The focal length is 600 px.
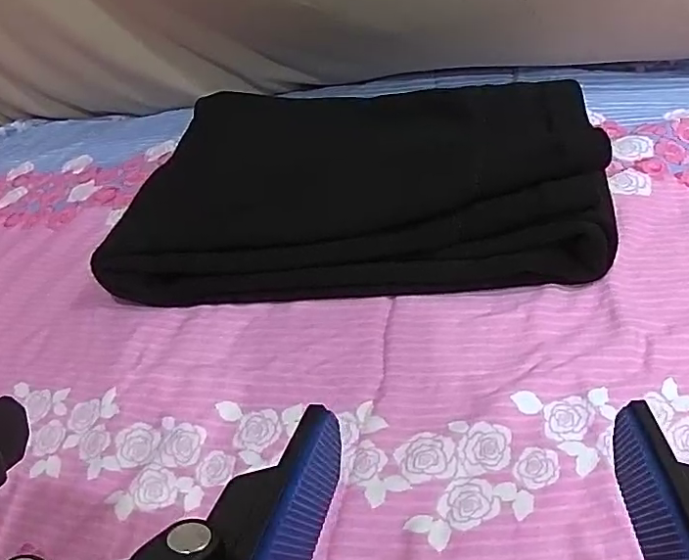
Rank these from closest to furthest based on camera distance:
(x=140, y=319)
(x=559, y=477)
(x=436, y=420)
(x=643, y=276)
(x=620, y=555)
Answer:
(x=620, y=555) → (x=559, y=477) → (x=436, y=420) → (x=643, y=276) → (x=140, y=319)

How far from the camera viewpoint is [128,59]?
0.583 meters

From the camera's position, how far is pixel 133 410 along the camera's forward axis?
0.309 m

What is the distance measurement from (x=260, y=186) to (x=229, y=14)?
0.222m

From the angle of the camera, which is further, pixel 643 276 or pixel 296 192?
pixel 296 192

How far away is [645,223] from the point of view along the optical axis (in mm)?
356

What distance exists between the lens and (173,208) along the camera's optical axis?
0.386 metres

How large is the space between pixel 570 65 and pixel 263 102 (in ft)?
0.929

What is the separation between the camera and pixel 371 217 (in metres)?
0.334

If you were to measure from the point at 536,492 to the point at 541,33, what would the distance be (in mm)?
390

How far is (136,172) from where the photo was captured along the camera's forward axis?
1.775 ft

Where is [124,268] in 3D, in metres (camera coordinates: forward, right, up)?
(0.364, -0.139, 0.006)

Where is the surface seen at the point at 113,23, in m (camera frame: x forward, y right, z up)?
(0.554, -0.250, 0.254)

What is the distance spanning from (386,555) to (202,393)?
0.133m

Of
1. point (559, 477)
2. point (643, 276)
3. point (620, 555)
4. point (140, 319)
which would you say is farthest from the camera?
point (140, 319)

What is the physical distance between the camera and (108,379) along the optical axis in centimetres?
33.1

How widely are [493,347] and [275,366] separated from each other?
4.52 inches

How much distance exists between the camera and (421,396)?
285mm

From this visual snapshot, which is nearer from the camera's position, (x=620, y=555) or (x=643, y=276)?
(x=620, y=555)

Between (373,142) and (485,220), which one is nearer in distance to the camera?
(485,220)

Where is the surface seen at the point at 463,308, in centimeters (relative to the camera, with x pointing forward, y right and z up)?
(32.8, 6.5, -1.6)

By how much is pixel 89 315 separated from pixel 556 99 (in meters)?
0.356

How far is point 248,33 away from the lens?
52.4 cm
